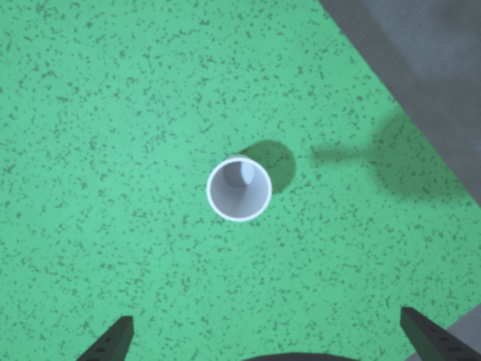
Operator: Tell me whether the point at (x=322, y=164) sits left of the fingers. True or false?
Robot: False.
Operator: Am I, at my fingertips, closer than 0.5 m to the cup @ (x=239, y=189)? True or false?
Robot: True.
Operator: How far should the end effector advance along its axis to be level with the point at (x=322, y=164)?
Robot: Around 36.1 cm to go.
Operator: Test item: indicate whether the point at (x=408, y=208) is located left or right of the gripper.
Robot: That's right.
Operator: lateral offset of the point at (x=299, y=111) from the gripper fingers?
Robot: Maybe 6.8 cm to the right.
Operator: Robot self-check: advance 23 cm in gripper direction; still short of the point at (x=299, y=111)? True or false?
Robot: True.
